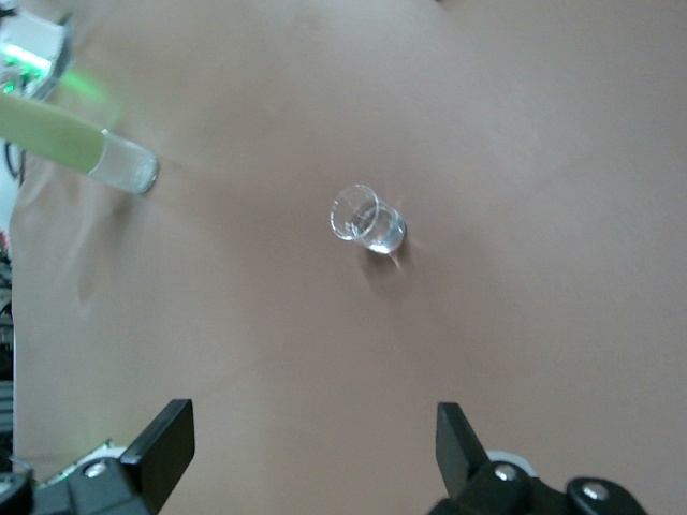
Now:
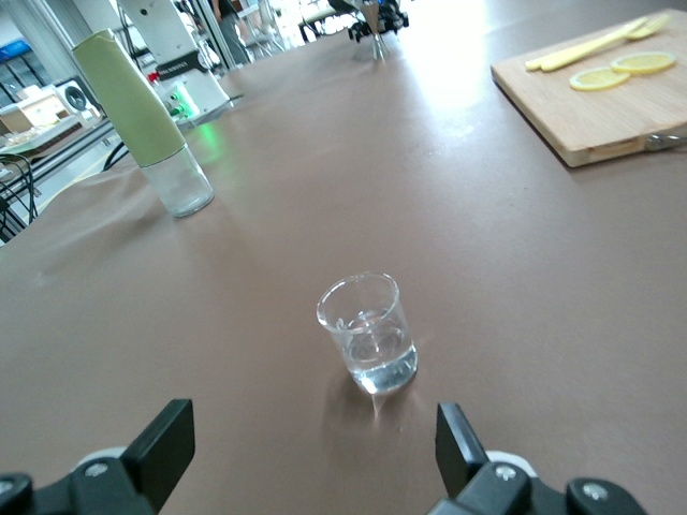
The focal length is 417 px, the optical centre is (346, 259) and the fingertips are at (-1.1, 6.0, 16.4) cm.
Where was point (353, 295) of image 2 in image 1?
[344, 204]
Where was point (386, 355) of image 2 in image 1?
[384, 227]
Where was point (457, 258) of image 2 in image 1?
[390, 126]
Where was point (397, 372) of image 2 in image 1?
[396, 234]
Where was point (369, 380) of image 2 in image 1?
[382, 246]
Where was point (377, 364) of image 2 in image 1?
[382, 235]
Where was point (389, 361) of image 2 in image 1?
[388, 230]
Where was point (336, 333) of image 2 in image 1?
[354, 239]
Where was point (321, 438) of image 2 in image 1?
[373, 292]
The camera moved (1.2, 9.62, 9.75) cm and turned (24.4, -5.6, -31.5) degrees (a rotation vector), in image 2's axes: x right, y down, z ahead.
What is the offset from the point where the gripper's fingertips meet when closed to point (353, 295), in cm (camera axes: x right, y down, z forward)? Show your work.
Match in image 1: (344, 204)
Lens distortion: small
With the camera's turn undone = (344, 204) rotated by (-24.4, 5.6, 31.5) degrees = (365, 396)
Disparity in y = 396 - 295 = 101 px
Pixels from centre = 396 - 259 = 137 px
Depth = (focal length × move down - pixels from centre × move ahead) / disparity = (417 × 9.62 - 137 × 9.75) / 101 = (4011.54 - 1335.75) / 101 = 2675.79 / 101 = 26.5 cm
Right of the camera = (x - centre x) × depth / focal length = (353 - 346) × 26.5 / 417 = 0.4 cm
Down from the camera = (y - centre y) × depth / focal length = (295 - 259) × 26.5 / 417 = 2.3 cm
Offset = (right, down, depth) - fingertips = (0.4, 2.3, 26.5) - (-1.1, 6.0, 16.4) = (1.5, -3.7, 10.1) cm
Would the fingertips close on that exact spot? no
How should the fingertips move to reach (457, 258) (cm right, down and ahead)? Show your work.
Match in image 1: (390, 126)
Lens distortion: small
With the camera's turn undone = (390, 126) rotated by (-24.4, 5.6, 31.5) degrees = (444, 352)
Disparity in y = 352 - 258 = 94 px
Pixels from centre = 352 - 259 = 93 px
Depth = (focal length × move down - pixels from centre × move ahead) / disparity = (417 × 9.62 - 93 × 9.75) / 94 = (4011.54 - 906.75) / 94 = 3104.79 / 94 = 33.0 cm
Right of the camera = (x - centre x) × depth / focal length = (457 - 346) × 33.0 / 417 = 8.8 cm
Down from the camera = (y - centre y) × depth / focal length = (258 - 259) × 33.0 / 417 = -0.1 cm
Offset = (right, down, depth) - fingertips = (8.8, -0.1, 33.0) - (-1.1, 6.0, 16.4) = (9.9, -6.1, 16.6) cm
Would the fingertips close on that exact spot? no
